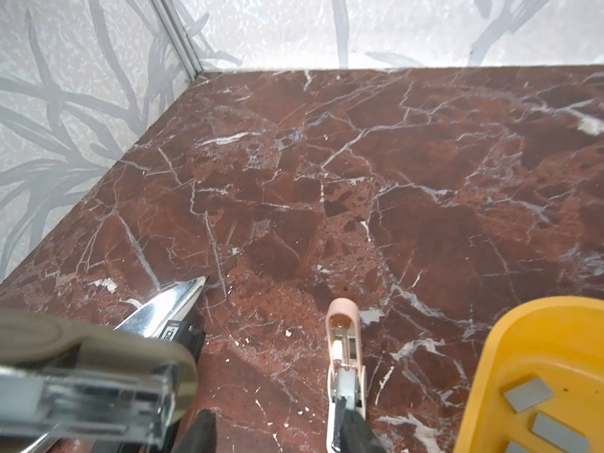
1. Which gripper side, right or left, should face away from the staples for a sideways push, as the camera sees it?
Left
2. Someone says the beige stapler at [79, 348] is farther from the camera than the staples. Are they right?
No
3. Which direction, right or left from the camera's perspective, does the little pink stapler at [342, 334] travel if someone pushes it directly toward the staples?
Right
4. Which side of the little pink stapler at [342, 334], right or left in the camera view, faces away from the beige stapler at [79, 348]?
Right
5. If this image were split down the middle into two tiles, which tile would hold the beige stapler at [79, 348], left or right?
Left
